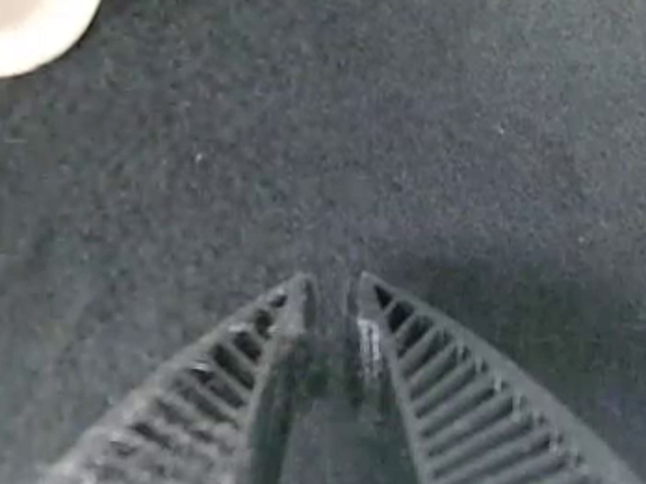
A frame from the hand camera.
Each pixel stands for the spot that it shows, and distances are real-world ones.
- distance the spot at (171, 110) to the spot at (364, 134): 3.3 cm
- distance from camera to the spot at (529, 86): 14.5 cm
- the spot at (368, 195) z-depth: 14.2 cm
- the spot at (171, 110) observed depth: 14.5 cm
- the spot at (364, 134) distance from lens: 14.4 cm
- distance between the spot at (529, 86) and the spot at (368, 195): 3.5 cm
